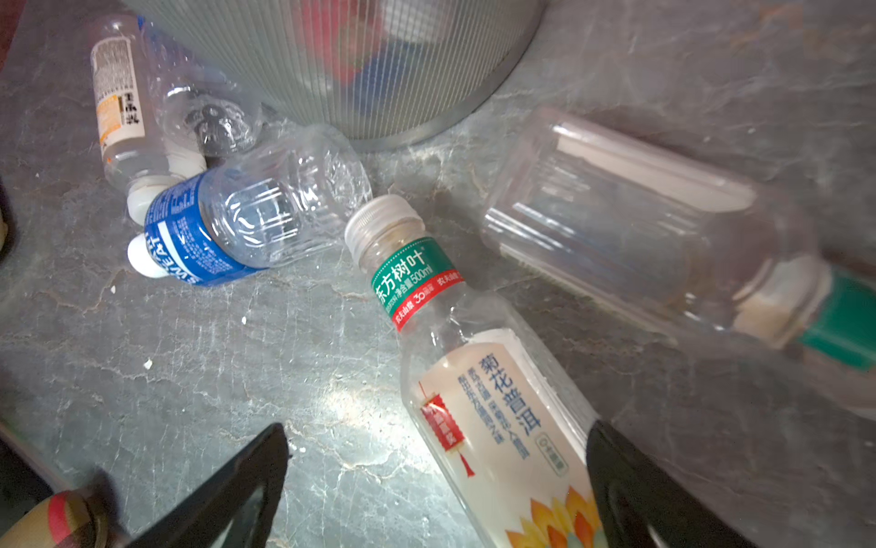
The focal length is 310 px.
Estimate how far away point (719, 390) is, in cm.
14.1
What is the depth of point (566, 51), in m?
0.181
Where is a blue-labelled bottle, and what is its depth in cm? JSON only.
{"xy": [266, 210], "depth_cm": 16.1}
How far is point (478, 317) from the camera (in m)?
0.123
